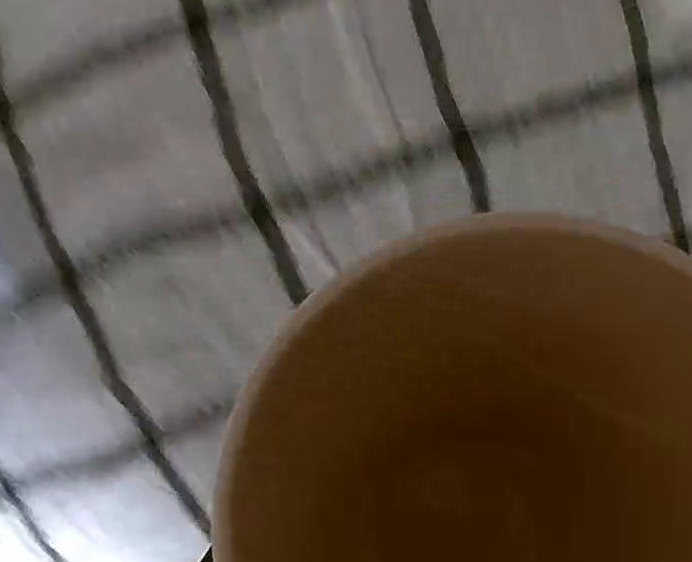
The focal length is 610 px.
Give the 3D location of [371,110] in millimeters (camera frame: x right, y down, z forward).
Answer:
(5, -44, 156)

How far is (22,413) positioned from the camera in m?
0.171

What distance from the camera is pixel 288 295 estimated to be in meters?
0.168

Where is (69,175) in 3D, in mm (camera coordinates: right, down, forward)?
(-78, -28, 155)

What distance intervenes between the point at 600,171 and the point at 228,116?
10.5 cm

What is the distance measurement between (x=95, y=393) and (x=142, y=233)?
0.164 feet

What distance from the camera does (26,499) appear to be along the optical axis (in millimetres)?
178

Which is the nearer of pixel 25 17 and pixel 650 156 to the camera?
pixel 25 17

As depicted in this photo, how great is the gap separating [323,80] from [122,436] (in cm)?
11.7

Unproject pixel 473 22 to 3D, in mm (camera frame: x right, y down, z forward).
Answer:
(31, -70, 151)

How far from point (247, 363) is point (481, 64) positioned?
104mm

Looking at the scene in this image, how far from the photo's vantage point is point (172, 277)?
0.539ft

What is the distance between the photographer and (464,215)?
0.165 metres

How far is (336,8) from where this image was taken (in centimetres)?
14.9

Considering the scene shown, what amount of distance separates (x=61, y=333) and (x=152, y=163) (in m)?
0.056

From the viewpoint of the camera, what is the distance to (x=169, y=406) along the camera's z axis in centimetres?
17.3

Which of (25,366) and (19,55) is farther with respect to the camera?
(25,366)

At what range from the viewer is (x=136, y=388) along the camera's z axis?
17.1 cm

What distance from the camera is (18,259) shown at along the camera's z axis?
160 mm

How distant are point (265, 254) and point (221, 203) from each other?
0.018 meters
